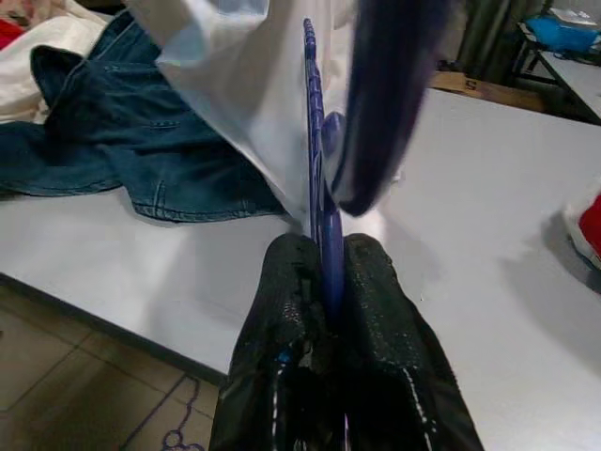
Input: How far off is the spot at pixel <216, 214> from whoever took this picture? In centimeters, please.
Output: 30.7
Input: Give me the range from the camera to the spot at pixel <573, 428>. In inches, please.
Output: 8.1
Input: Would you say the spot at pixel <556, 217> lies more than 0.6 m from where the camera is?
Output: no
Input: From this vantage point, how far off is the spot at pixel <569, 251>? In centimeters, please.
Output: 33.5
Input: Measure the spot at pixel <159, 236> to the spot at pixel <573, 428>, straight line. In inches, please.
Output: 11.3
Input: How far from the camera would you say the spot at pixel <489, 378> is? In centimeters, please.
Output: 22.4
